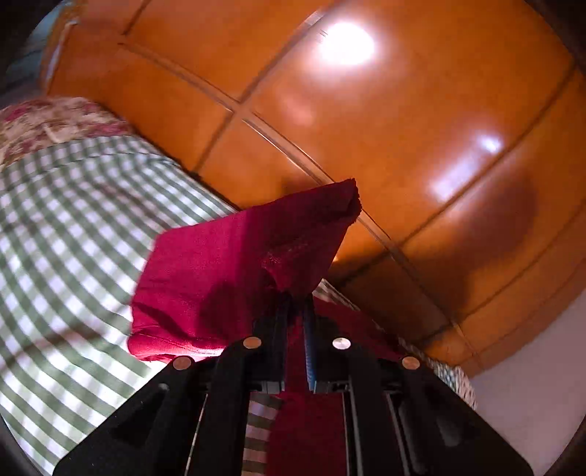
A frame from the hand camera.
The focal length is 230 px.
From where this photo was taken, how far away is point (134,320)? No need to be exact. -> About 0.15 metres.
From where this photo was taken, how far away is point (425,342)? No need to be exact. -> About 0.60 metres.
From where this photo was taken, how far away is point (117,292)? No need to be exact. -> About 0.16 metres.
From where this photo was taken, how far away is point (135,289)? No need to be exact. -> About 0.18 metres.
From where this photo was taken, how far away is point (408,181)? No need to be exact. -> About 0.36 metres.
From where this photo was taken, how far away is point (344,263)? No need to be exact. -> About 0.50 metres.
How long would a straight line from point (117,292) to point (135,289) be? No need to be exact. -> About 0.02 metres, straight-line.
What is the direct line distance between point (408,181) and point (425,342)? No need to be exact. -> I'd say 0.55 metres.
